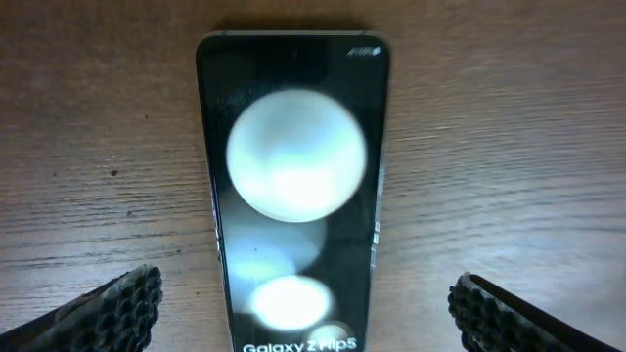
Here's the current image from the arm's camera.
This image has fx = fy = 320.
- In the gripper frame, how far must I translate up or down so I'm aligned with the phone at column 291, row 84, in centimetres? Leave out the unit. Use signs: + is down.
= -5.0
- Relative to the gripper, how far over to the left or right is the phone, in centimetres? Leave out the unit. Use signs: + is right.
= -0.8
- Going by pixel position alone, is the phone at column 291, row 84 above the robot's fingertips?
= yep
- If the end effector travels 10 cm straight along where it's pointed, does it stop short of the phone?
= nope
